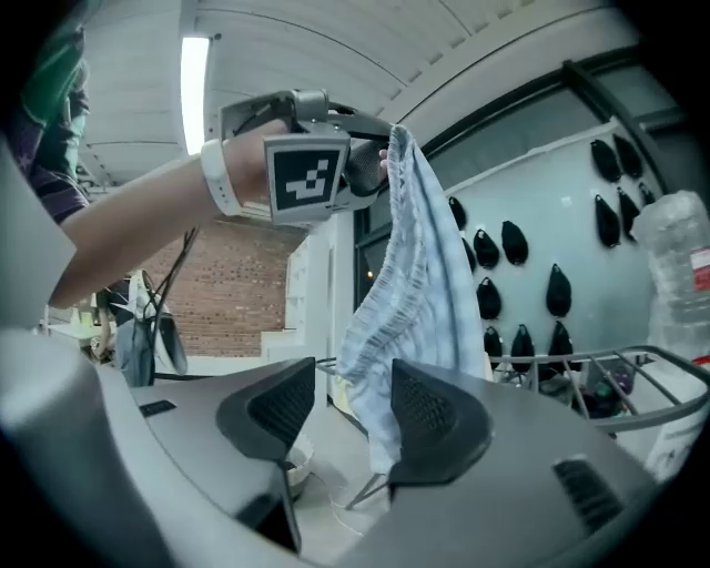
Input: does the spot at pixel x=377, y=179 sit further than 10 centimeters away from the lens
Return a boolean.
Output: True
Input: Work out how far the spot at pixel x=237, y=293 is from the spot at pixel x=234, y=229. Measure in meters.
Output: 1.042 meters
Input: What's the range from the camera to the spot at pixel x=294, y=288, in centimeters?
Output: 212.4 centimeters
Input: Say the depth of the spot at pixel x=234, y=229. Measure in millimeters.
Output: 2350 millimeters
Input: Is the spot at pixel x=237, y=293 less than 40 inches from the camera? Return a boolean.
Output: False
